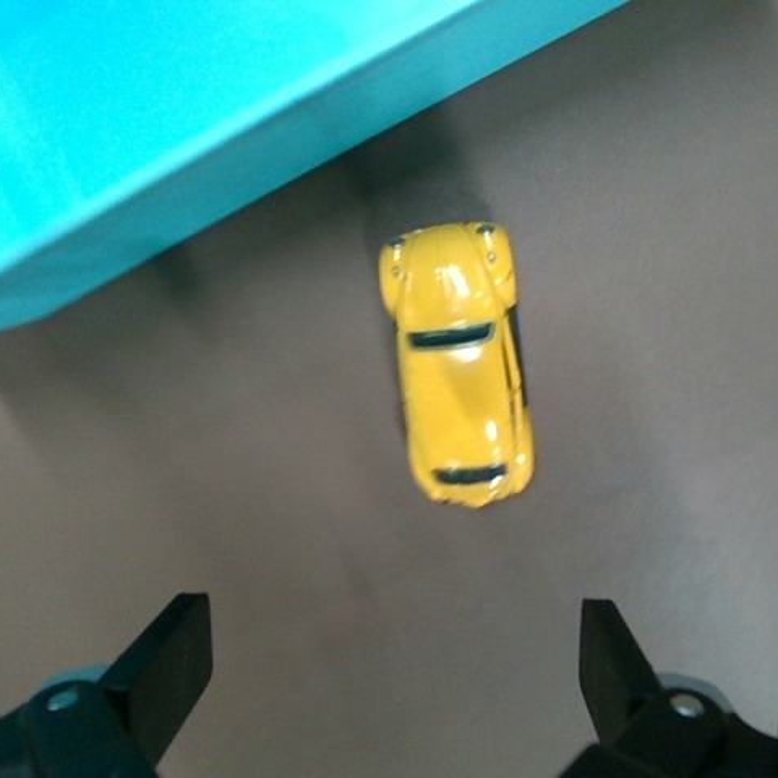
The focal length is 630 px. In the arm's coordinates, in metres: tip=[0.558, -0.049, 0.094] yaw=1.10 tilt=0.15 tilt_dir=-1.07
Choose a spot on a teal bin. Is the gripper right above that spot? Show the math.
Teal bin: at (86, 130)
Going straight down, the gripper lands at: (431, 496)
Offset right in the image ≈ -0.129 m
Offset up in the image ≈ 0.146 m
Image right, in the arm's axes = (cos(yaw), sin(yaw)) = (cos(1.10), sin(1.10)) = (0.454, 0.891)
Image up, in the arm's axes = (-sin(yaw), cos(yaw)) = (-0.891, 0.454)
Move = offset right × image right + offset up × image up = -0.129 × (0.454, 0.891) + 0.146 × (-0.891, 0.454) = (-0.189, -0.049) m
New position = tip + move = (0.558, -0.049) + (-0.189, -0.049) = (0.369, -0.098) m
Length of the move = √((-0.189)² + (-0.049)²) = 0.195 m
Lined up (within 0.02 m)? 0.195 ≥ 0.02, so no
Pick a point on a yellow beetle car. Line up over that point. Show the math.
Yellow beetle car: at (448, 274)
Going straight down, the gripper lands at: (431, 496)
Offset right in the image ≈ 0.009 m
Offset up in the image ≈ 0.090 m
Image right, in the arm's axes = (cos(yaw), sin(yaw)) = (cos(1.10), sin(1.10)) = (0.454, 0.891)
Image up, in the arm's axes = (-sin(yaw), cos(yaw)) = (-0.891, 0.454)
Move = offset right × image right + offset up × image up = 0.009 × (0.454, 0.891) + 0.090 × (-0.891, 0.454) = (-0.076, 0.049) m
New position = tip + move = (0.558, -0.049) + (-0.076, 0.049) = (0.482, 0.000) m
Length of the move = √((-0.076)² + 0.049²) = 0.090 m
Lined up already (within 0.02 m)? 0.090 ≥ 0.02, so no
